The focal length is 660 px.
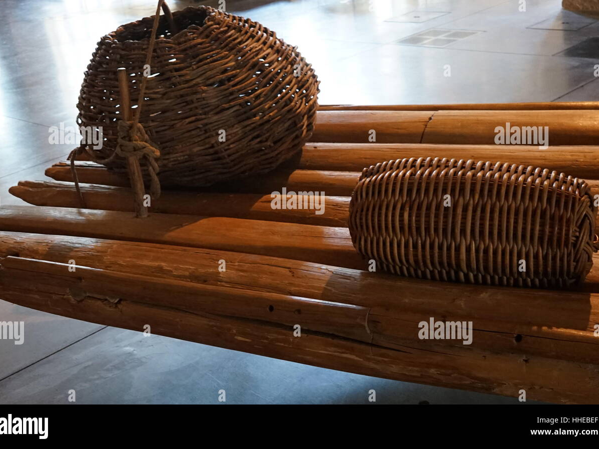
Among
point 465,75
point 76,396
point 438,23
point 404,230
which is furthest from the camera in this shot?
point 438,23

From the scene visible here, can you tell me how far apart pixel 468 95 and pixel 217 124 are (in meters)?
2.84

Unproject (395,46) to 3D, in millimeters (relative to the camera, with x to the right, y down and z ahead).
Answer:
(818, -1527, 5690)

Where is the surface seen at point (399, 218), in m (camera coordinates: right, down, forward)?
(0.20, -0.01, 1.34)

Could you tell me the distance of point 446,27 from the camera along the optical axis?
6160 mm

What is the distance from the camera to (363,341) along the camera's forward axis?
1356 mm

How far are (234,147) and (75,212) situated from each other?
55 cm

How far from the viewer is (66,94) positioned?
207 inches

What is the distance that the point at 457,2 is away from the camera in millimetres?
7200

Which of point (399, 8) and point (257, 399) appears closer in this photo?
point (257, 399)

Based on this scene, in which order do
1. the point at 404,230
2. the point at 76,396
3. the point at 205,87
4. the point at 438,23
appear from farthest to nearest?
1. the point at 438,23
2. the point at 76,396
3. the point at 205,87
4. the point at 404,230

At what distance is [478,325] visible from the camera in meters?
1.25

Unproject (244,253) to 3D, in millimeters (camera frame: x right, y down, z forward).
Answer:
(-132, 71, 1604)

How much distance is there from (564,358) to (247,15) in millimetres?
6893

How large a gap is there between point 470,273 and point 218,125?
77 centimetres

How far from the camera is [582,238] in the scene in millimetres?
1234

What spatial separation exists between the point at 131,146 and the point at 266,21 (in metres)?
5.81

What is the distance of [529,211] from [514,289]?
0.54 ft

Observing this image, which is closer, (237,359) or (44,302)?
(44,302)

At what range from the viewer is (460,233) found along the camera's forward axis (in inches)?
50.9

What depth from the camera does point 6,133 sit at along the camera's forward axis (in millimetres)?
4542

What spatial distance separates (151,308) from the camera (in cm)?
159

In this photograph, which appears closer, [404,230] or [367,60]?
[404,230]
